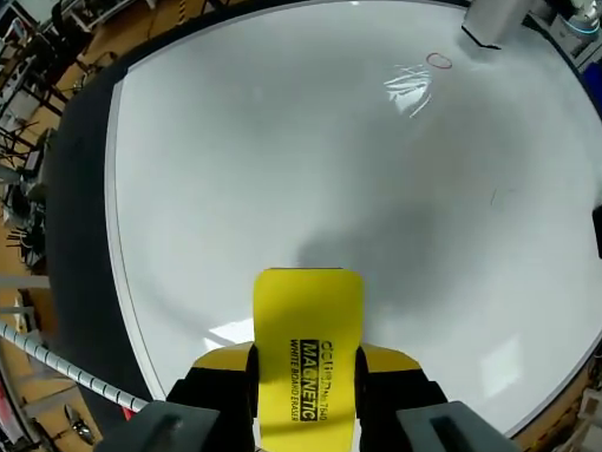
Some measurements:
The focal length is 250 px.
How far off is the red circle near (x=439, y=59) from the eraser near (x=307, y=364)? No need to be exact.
Between the eraser near (x=307, y=364) and the red circle near (x=439, y=59), the distance is 0.31 meters.
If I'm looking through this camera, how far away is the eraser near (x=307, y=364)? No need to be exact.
The eraser near (x=307, y=364) has a depth from the camera of 0.09 meters.
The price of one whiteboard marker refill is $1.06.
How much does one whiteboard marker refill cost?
One whiteboard marker refill costs $1.06.
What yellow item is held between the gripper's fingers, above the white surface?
Eraser
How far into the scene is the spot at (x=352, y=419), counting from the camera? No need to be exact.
Relative to the camera, the spot at (x=352, y=419) sits at a depth of 0.08 meters.
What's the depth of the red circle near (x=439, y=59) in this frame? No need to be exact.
The z-distance from the camera to the red circle near (x=439, y=59) is 0.20 meters.
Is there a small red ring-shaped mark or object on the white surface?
Yes, there is a small red ring on the white surface.
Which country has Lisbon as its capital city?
Portugal
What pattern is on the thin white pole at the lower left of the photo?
Dark stripes or bands
